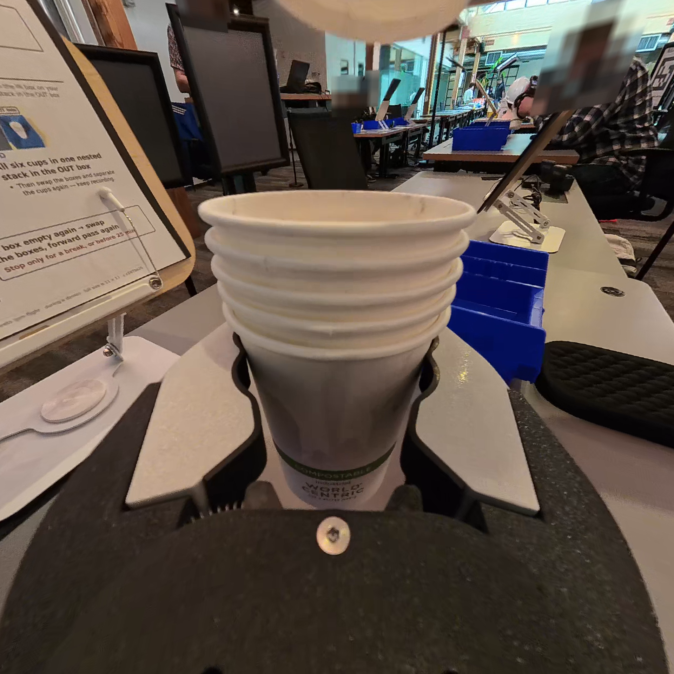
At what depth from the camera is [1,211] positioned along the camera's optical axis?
0.212 m

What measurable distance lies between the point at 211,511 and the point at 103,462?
1.07 inches

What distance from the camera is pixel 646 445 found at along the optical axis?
285 mm

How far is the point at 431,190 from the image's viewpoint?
1289mm

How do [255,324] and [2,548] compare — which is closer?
[255,324]

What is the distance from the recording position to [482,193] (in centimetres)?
121.2

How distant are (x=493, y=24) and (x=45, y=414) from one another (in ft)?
25.589

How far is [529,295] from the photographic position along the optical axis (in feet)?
1.464

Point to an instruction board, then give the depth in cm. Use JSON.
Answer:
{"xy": [69, 175], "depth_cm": 24.4}

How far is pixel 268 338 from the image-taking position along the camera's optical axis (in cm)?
8.3

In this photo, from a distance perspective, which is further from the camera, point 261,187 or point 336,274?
point 261,187

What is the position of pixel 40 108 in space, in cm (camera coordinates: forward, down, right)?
(23.1, -18.6, -24.1)

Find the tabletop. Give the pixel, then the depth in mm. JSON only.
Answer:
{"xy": [601, 306], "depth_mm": 484}

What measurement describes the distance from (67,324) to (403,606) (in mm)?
297

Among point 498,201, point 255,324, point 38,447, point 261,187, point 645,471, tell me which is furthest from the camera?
point 261,187

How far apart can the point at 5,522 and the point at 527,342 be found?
19.95 inches

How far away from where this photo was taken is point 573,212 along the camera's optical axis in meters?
1.002

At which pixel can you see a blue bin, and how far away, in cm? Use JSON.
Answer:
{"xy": [499, 291], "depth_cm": 46.6}

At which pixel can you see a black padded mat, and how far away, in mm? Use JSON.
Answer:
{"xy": [612, 386], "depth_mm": 321}

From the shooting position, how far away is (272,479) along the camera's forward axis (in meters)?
0.267

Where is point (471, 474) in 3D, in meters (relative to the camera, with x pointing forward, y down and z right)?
(0.064, 0.031, 0.030)
